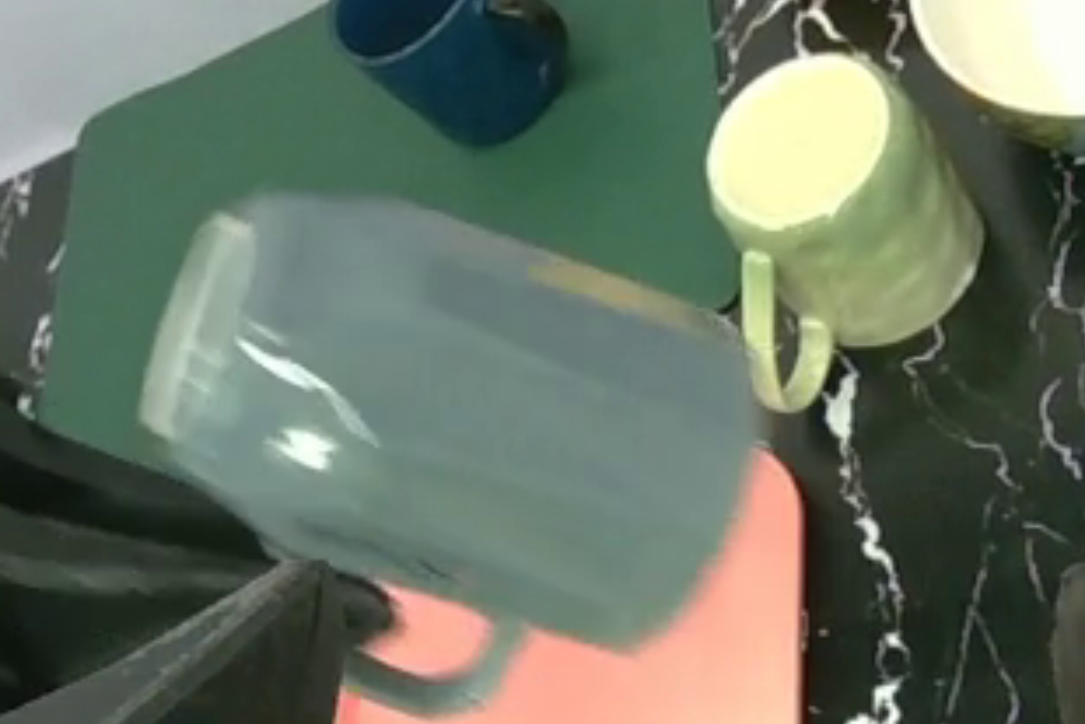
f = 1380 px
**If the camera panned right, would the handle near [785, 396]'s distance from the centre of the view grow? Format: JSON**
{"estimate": "no"}

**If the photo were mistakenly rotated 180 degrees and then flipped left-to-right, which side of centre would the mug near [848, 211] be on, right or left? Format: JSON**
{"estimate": "right"}

